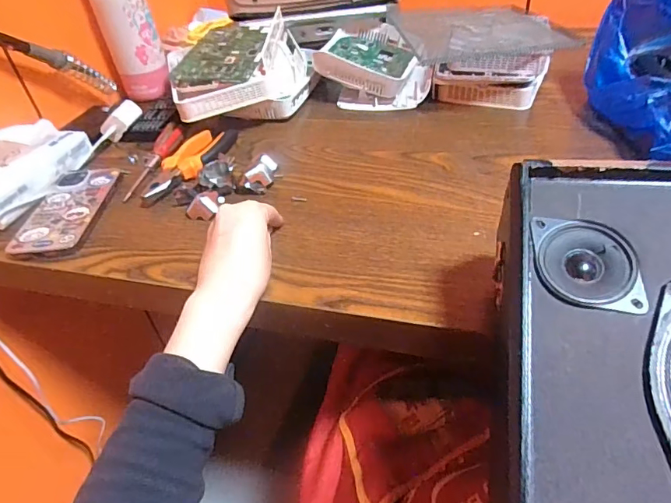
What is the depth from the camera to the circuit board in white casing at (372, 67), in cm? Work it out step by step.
Edge pixels: (314, 68), (432, 68)
Real size parallel to the image plane ≈ 16.8 cm
Size in pixels = 432 − 314 = 118 px
Focal length ≈ 470 px
Distance from the camera = focal length × real size ÷ size in pixels = 470 × 16.8 ÷ 118 = 66.9 cm
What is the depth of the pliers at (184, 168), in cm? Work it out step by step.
Edge pixels: (142, 194), (238, 136)
Real size parallel to the image plane ≈ 12.6 cm
Size in pixels = √((238 − 142)² + (194 − 136)²) = 112 px
Distance from the camera = focal length × real size ÷ size in pixels = 470 × 12.6 ÷ 112 = 52.9 cm
